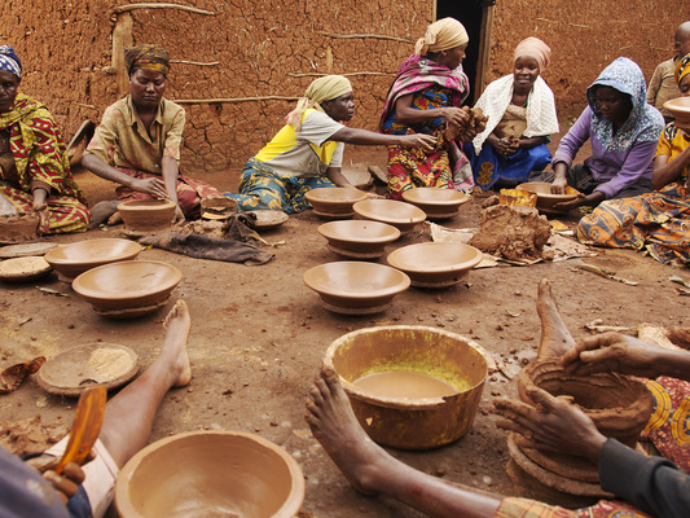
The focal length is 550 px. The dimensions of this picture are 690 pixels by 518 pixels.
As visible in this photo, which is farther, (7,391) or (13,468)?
(7,391)

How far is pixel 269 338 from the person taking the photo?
2808 mm

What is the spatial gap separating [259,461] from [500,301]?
212 cm

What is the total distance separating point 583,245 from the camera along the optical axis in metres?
4.29

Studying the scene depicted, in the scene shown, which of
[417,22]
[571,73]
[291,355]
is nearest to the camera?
[291,355]

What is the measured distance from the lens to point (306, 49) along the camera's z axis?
6074mm

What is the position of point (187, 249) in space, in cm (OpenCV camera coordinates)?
(-114, -7, 399)

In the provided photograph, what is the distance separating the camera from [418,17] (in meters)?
6.74

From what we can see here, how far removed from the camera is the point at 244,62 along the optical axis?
18.9 ft

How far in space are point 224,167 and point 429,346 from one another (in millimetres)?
4310

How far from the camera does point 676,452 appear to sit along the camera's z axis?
1.68 m

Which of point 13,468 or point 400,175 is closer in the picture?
point 13,468

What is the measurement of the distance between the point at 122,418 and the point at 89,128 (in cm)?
457

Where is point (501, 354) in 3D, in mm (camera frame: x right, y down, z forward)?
(777, 472, 2687)

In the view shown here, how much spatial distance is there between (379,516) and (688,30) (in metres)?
5.85

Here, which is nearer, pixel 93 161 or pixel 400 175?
pixel 93 161

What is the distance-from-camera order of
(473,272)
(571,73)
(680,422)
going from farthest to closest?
1. (571,73)
2. (473,272)
3. (680,422)

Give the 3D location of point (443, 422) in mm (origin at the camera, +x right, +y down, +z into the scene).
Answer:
(344, 573, 1897)

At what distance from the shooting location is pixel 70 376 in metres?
2.30

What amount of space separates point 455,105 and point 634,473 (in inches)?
185

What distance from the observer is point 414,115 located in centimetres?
529

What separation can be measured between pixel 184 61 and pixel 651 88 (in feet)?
17.4

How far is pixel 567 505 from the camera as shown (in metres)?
1.66
